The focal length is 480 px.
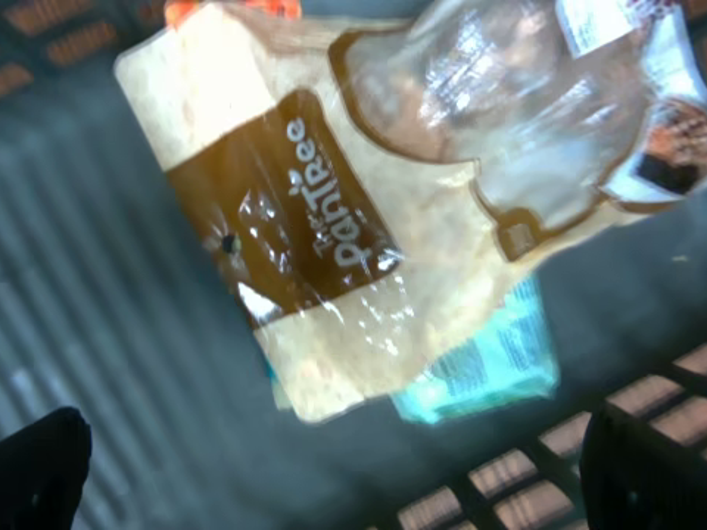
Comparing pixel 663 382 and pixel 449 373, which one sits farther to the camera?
pixel 663 382

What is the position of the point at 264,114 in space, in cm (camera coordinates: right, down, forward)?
(-3.1, -5.2, 16.3)

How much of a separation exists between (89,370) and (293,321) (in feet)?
0.34

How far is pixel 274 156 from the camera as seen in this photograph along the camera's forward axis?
0.16 metres

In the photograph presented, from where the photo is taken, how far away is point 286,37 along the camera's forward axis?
0.17 m

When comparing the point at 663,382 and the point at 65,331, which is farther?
the point at 663,382

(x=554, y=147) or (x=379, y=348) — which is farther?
(x=554, y=147)

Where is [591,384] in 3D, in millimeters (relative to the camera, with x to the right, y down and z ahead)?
(113, 57, 235)

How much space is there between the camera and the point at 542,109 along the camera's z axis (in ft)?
0.64

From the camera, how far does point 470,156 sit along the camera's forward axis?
0.18 meters

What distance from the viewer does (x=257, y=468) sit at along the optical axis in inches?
8.64

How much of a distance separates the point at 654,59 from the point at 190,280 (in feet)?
0.72

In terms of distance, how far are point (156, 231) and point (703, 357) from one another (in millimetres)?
250

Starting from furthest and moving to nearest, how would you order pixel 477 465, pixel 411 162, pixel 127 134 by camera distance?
pixel 477 465
pixel 127 134
pixel 411 162

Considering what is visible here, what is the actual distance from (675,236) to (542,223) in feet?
0.30

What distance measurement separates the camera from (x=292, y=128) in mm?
162

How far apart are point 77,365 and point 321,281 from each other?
0.399 ft

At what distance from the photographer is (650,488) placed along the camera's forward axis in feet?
0.26

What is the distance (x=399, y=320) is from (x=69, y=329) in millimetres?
143

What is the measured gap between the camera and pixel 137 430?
8.24 inches

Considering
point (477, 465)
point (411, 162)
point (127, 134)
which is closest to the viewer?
point (411, 162)

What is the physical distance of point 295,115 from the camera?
0.533ft

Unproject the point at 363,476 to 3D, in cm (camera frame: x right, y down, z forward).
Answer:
(0.4, 9.9, 22.4)
